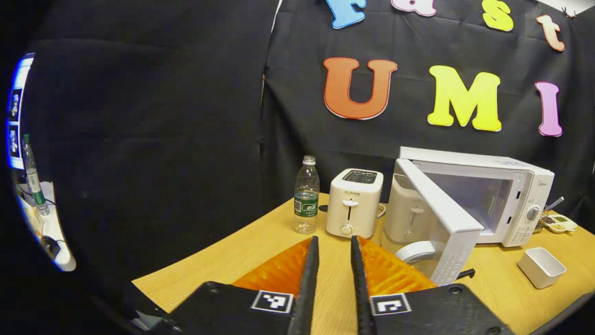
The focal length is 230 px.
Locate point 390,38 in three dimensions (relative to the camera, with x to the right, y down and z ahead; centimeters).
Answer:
(36.4, -60.3, 70.4)

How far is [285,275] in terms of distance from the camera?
0.101 meters

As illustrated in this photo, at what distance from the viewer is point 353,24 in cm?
74.6

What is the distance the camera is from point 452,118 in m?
0.667

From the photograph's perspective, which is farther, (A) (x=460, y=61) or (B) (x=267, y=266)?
(A) (x=460, y=61)

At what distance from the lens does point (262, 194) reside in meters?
0.976

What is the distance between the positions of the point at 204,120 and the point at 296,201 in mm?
475

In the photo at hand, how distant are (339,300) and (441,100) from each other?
81.4 cm

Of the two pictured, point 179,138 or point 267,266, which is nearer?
point 267,266

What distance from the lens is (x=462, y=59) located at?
599 mm

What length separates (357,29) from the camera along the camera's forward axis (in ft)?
2.444

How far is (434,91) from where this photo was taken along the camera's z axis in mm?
678

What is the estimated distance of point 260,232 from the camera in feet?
1.675

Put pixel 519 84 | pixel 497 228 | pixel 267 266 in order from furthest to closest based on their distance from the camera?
1. pixel 519 84
2. pixel 497 228
3. pixel 267 266

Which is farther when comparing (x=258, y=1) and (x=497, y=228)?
(x=258, y=1)

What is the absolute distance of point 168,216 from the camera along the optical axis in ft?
2.289

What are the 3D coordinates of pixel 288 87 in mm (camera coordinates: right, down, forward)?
(-46, -360, 837)

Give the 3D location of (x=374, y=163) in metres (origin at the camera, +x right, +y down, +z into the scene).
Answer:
(0.294, -0.013, 0.807)

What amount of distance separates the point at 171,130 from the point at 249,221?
540mm

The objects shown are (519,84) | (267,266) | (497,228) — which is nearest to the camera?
(267,266)

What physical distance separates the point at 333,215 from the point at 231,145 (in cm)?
50.9

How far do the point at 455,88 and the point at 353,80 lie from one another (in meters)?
0.418

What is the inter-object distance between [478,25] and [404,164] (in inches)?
35.88
